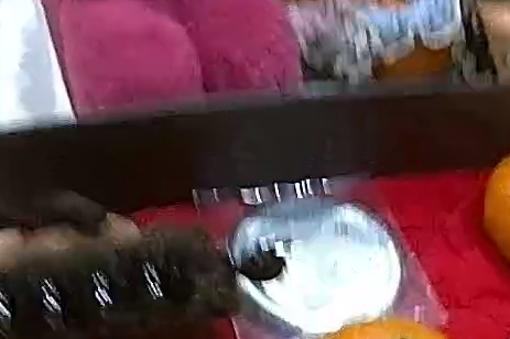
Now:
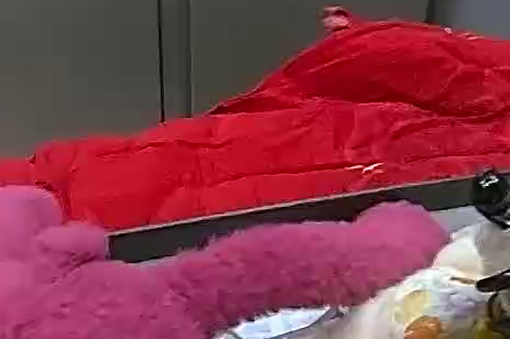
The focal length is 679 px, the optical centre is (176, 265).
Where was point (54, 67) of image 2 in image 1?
out of view
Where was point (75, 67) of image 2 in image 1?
out of view
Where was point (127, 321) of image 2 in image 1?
out of view
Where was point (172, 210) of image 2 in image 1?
out of view
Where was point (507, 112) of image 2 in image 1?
out of view
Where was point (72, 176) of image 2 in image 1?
out of view
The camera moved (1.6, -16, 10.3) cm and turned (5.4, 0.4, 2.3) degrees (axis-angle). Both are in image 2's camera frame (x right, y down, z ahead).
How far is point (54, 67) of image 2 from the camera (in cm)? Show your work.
In image 1: out of view, so can't triangulate
Depth ≈ 109.9 cm
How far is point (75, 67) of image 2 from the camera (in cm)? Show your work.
In image 1: out of view, so can't triangulate
Depth ≈ 110.6 cm
